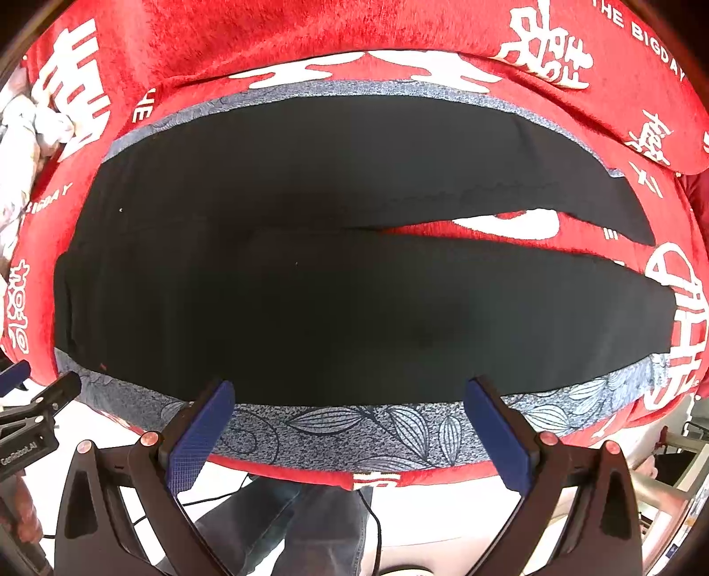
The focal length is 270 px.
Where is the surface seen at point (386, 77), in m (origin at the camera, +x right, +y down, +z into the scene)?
(0.042, -0.251, 0.227)

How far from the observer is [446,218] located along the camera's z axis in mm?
181

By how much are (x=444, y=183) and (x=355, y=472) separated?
0.227 metres

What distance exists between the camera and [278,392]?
161 mm

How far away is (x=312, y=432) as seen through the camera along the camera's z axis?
163 mm

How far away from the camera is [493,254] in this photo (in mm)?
170

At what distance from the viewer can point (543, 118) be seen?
0.700 ft

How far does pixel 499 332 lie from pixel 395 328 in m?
0.073

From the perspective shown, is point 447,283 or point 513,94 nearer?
point 447,283

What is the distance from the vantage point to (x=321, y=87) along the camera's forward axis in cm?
21.3

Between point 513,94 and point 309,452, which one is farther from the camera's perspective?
point 513,94

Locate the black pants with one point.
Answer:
[336,288]

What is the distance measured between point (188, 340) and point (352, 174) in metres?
0.167

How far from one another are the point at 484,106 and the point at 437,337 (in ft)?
0.831

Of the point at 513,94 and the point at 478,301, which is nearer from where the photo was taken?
the point at 478,301

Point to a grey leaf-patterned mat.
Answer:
(354, 427)

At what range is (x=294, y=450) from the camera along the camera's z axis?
166 millimetres

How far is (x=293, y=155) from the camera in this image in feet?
0.632

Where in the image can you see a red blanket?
(275, 40)

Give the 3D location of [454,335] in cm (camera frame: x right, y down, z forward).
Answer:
(6.7, 2.2, 16.4)
